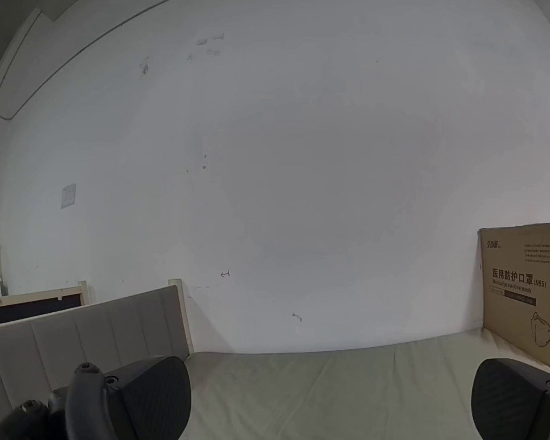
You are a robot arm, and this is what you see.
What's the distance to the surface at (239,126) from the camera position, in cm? about 127.8 cm
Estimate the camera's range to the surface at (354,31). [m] about 1.186 m
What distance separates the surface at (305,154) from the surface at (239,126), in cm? about 39.1 cm
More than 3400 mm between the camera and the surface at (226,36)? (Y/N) N
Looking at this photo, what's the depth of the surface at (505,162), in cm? about 91.9 cm
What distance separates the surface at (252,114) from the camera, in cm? about 126.9 cm
